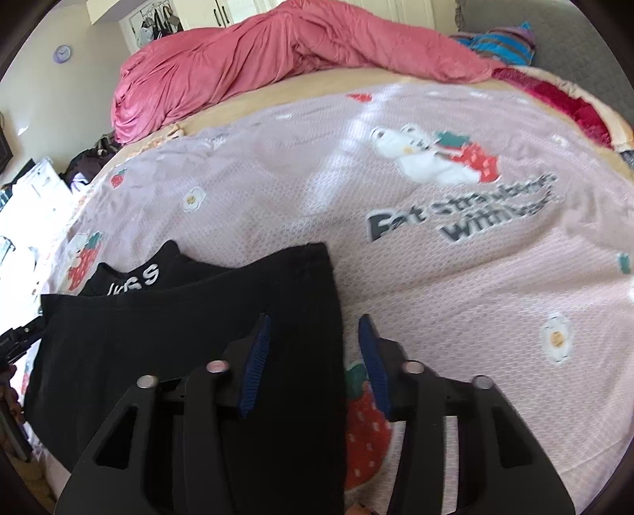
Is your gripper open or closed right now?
Your gripper is open.
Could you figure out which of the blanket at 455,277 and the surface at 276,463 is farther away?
blanket at 455,277
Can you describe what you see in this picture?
A black garment lies on a bed with a pale, strawberry-patterned cover, with a bunched pink blanket at the far side and gripper jaws in the foreground.
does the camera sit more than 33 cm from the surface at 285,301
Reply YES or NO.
NO
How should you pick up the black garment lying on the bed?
Pinch an edge and lift gently
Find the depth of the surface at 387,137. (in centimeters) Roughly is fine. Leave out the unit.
26
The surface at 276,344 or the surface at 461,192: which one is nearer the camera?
surface at 276,344
